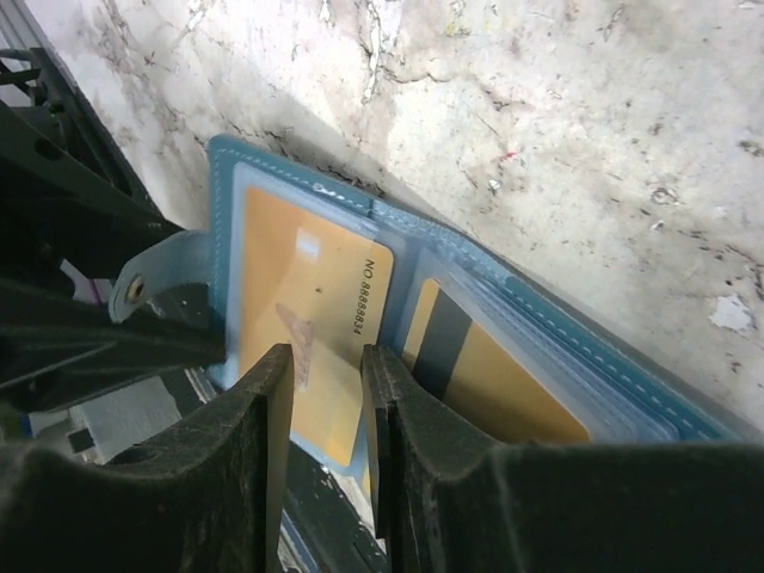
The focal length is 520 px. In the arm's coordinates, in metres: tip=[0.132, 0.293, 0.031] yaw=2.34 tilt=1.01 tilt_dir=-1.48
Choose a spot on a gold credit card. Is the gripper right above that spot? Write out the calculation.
Gold credit card: at (316, 267)
Where the gripper would land: (342, 349)
Gap right in the image: about -0.008 m
Gap up in the image: about 0.023 m
Image right, in the arm's axes = (cos(yaw), sin(yaw)) = (cos(2.34), sin(2.34)) = (-0.696, 0.718)
Image up, in the arm's axes = (-sin(yaw), cos(yaw)) = (-0.718, -0.696)
Move = gap right * image right + gap up * image up = -0.008 * (-0.696, 0.718) + 0.023 * (-0.718, -0.696) = (-0.011, -0.022) m
Goal = tip + move = (0.132, 0.293) + (-0.011, -0.022) = (0.121, 0.271) m
Length of the move = sqrt((-0.011)^2 + (-0.022)^2) = 0.025 m
Lined up (within 0.02 m)? 0.025 >= 0.02, so no
